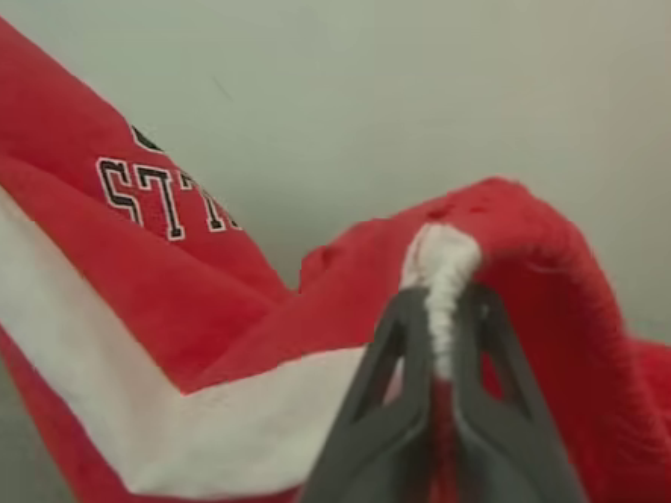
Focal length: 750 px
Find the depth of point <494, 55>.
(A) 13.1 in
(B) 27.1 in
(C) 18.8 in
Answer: (A)
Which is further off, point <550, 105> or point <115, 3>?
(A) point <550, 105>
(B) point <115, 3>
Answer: (B)
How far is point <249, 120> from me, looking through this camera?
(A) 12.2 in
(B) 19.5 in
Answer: (B)
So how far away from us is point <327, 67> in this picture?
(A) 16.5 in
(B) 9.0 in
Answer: (A)
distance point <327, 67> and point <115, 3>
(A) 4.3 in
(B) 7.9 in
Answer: (B)
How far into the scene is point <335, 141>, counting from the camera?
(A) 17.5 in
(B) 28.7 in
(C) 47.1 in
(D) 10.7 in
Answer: (A)
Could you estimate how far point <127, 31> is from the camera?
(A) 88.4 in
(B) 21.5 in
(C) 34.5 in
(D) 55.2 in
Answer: (B)
